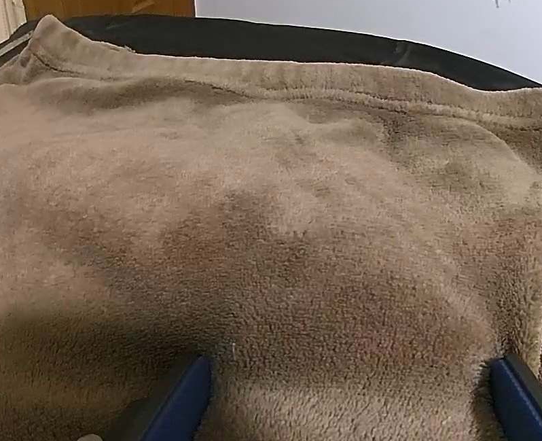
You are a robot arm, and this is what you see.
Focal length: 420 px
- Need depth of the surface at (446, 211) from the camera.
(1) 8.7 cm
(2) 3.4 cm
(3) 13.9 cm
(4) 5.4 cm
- (3)
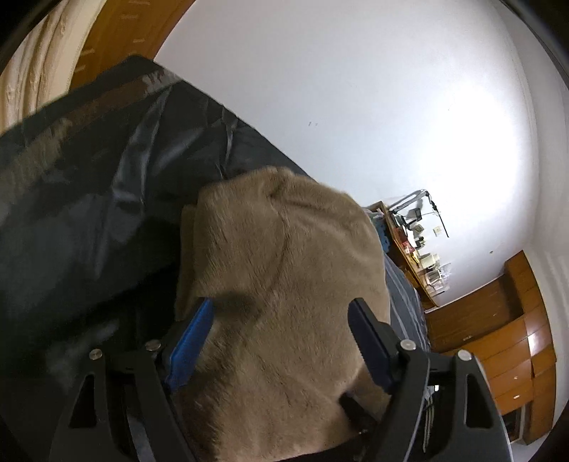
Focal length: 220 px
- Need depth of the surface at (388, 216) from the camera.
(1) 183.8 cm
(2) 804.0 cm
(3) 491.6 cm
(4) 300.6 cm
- (1)
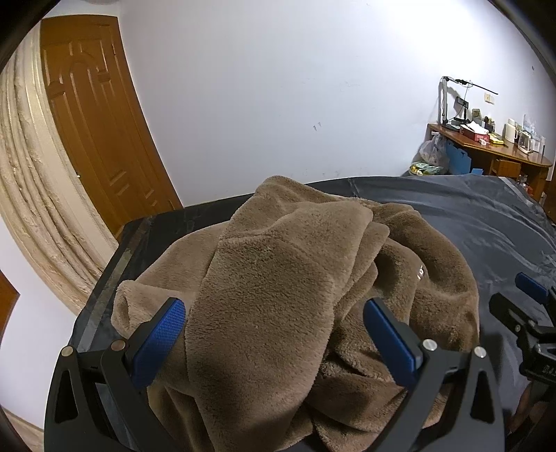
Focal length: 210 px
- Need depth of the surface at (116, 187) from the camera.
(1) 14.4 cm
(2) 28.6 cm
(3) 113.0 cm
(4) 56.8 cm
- (3)
